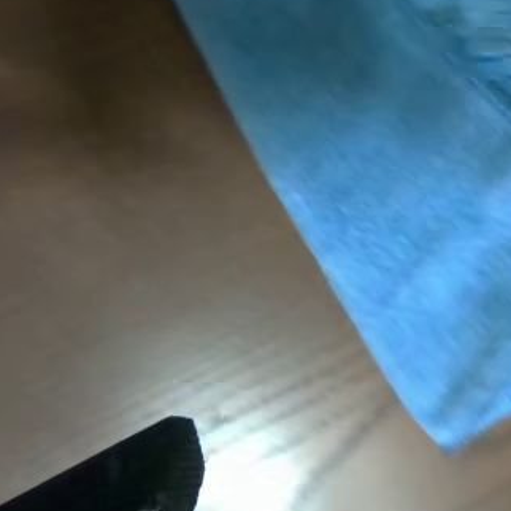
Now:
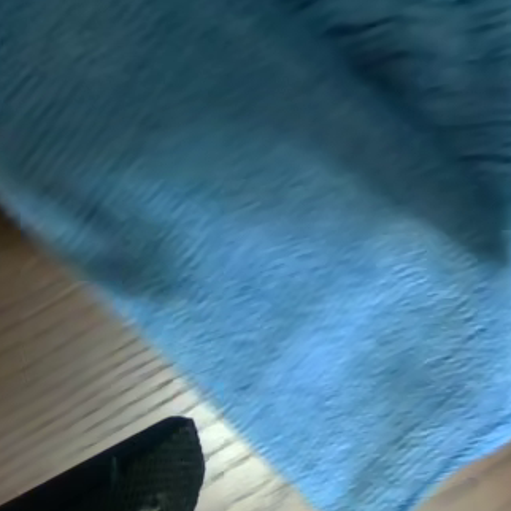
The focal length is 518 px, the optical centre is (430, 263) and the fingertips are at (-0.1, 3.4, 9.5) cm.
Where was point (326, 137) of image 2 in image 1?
[460, 121]
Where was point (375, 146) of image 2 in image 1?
[493, 130]
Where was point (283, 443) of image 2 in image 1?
[402, 351]
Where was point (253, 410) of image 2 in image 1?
[382, 323]
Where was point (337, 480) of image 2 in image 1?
[435, 388]
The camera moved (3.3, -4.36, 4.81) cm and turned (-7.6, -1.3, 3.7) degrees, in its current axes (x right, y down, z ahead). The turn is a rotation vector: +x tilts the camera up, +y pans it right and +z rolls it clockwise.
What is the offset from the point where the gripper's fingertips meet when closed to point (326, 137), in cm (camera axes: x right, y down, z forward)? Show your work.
In image 1: (460, 121)
Lens distortion: small
Without the rotation = (460, 121) rotated by (7.6, 1.3, -3.7) degrees = (462, 41)
Shift in x = 462 - 326 = 136 px
Pixels from centre = 462 - 430 = 32 px
Depth = (focal length · move right - pixels from centre · move ahead) / shift = (518 · 3.3 - 32 · 4.81) / 136 = (1709.4 - 153.92) / 136 = 1555.48 / 136 = 11.4 cm
Right of the camera = (x - centre x) · depth / focal length = (326 - 430) · 11.4 / 518 = -2.3 cm
Down from the camera = (y - centre y) · depth / focal length = (137 - 263) · 11.4 / 518 = -2.8 cm
Offset = (right, down, depth) - fingertips = (-2.3, -2.8, 11.4) - (-0.1, 3.4, 9.5) = (-2.2, -6.2, 1.9) cm
If I closed now, would that point be between the fingertips? no
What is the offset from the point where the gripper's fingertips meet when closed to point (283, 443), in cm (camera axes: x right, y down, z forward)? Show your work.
In image 1: (402, 351)
Lens distortion: small
Without the rotation = (402, 351) rotated by (7.6, 1.3, -3.7) degrees = (418, 283)
Shift in y = 283 - 443 = -160 px
Pixels from centre = 283 - 263 = 20 px
Depth = (focal length · move down - pixels from centre · move ahead) / shift = (518 · (-4.36) - 20 · 4.81) / (-160) = (-2258.48 - 96.2) / (-160) = -2354.68 / (-160) = 14.7 cm
Right of the camera = (x - centre x) · depth / focal length = (283 - 430) · 14.7 / 518 = -4.2 cm
Down from the camera = (y - centre y) · depth / focal length = (443 - 263) · 14.7 / 518 = 5.1 cm
Offset = (right, down, depth) - fingertips = (-4.2, 5.1, 14.7) - (-0.1, 3.4, 9.5) = (-4.1, 1.7, 5.2) cm
If I closed now, would that point be between the fingertips? no
